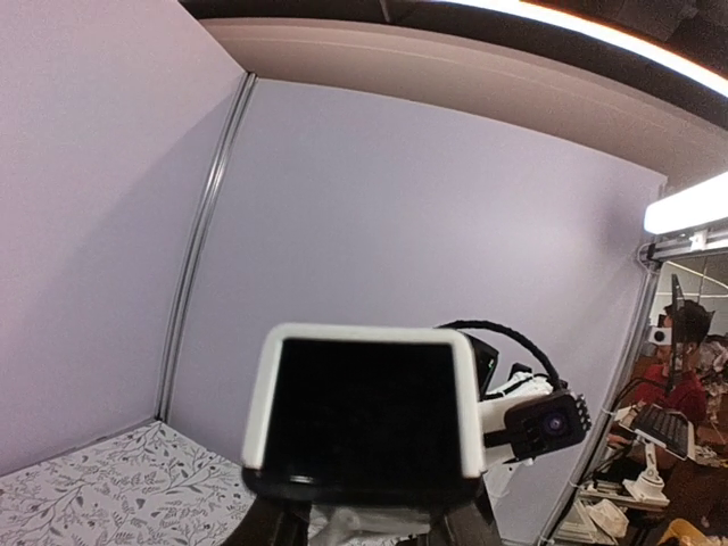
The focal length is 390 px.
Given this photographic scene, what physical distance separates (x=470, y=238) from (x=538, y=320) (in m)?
0.224

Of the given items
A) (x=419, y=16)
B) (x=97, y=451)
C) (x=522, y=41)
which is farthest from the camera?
(x=419, y=16)

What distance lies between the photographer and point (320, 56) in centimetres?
262.3

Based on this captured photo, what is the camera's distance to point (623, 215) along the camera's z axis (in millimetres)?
706

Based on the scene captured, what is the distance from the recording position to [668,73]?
1868 mm

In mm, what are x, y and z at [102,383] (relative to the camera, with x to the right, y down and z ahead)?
(-564, 254, 697)

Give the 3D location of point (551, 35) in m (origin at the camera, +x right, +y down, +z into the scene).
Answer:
(1.288, -1.566, 2.087)

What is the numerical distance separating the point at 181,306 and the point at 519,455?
886 millimetres

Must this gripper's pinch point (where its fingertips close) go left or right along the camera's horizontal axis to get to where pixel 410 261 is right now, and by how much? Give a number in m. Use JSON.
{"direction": "right", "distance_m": 0.103}

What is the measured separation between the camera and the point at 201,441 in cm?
89.8

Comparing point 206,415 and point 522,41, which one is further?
point 522,41

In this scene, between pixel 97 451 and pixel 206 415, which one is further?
pixel 206 415

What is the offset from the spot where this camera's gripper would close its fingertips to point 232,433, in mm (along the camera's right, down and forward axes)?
(-320, 364, 784)

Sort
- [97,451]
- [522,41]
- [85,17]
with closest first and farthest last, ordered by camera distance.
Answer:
[85,17] → [97,451] → [522,41]

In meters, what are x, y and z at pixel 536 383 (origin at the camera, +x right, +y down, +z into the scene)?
(0.249, 0.164, 0.495)

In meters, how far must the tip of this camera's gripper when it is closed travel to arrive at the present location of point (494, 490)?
0.553

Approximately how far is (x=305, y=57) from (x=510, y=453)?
3.048m

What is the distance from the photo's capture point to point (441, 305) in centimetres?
78.7

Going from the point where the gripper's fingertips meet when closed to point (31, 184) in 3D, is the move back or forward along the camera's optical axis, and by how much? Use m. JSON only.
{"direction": "forward", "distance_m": 0.352}

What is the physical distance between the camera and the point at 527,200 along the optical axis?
0.757 meters

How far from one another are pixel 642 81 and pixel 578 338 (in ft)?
8.079

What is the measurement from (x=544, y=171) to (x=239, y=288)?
0.738 metres

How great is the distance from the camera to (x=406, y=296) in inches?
31.63

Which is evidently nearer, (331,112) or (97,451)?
(97,451)

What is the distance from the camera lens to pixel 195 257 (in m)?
0.908

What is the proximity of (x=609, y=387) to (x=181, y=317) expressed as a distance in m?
1.022

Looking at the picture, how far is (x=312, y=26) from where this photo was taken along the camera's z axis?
93.11 inches
